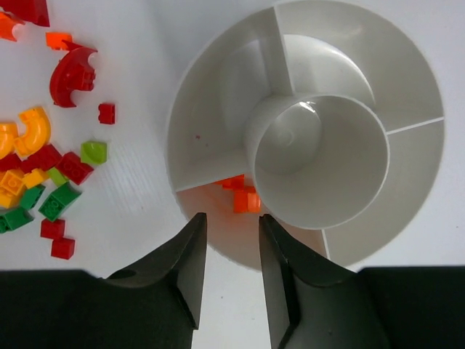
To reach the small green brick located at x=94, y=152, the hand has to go left.
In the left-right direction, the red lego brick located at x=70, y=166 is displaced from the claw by 13cm to the left.
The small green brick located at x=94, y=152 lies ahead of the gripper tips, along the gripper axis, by 9cm.
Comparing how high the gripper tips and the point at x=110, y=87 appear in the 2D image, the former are lower.
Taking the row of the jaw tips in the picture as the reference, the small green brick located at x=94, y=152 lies above it.
